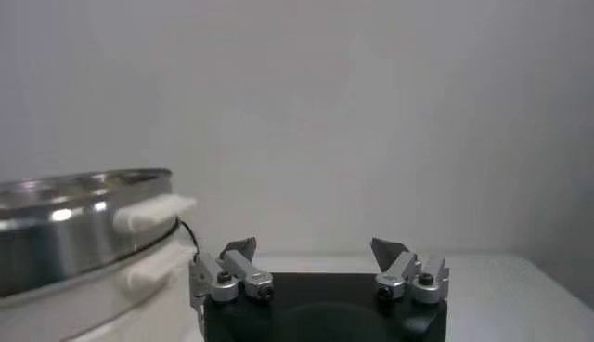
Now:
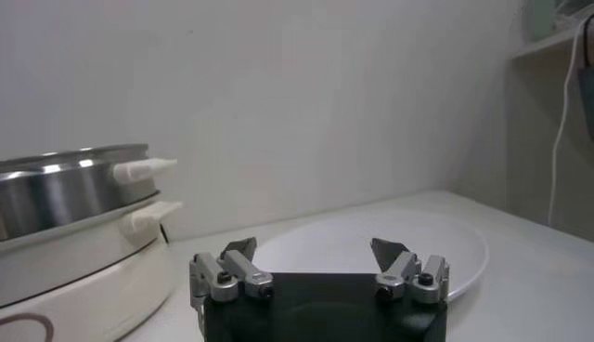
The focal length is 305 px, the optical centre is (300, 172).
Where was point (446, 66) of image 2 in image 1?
[565, 101]
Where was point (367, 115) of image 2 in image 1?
[442, 152]
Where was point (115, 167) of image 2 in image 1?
[118, 215]
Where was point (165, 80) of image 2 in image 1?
[216, 86]
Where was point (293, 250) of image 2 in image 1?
hidden
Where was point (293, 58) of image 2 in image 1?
[361, 73]
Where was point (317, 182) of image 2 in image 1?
[368, 221]
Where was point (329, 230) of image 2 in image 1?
hidden
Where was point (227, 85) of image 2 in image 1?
[281, 97]
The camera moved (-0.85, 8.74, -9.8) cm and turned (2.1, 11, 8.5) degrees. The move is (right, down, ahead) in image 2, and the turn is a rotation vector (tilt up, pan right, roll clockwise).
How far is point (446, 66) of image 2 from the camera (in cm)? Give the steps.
In image 1: (565, 101)
Lens distortion: small
Without the rotation = (565, 101) rotated by (-2.1, -11, -8.5) degrees = (464, 92)
Parallax in y = 92 − 66 = 26 px
Pixels from centre = 92 − 172 = -80 px
Depth = (focal length × move down − pixels from centre × move ahead) / parallax = (305 × 8.74 − (-80) × (-9.8)) / 26 = (2665.7 − 784) / 26 = 1881.7 / 26 = 72.4 cm
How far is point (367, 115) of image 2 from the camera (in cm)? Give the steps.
In image 1: (442, 152)
Lens distortion: small
Without the rotation = (442, 152) rotated by (-2.1, -11, -8.5) degrees = (372, 149)
Parallax in y = 149 − 115 = 34 px
Pixels from centre = 149 − 172 = -23 px
Depth = (focal length × move down − pixels from centre × move ahead) / parallax = (305 × 8.74 − (-23) × (-9.8)) / 34 = (2665.7 − 225.4) / 34 = 2440.3 / 34 = 71.8 cm
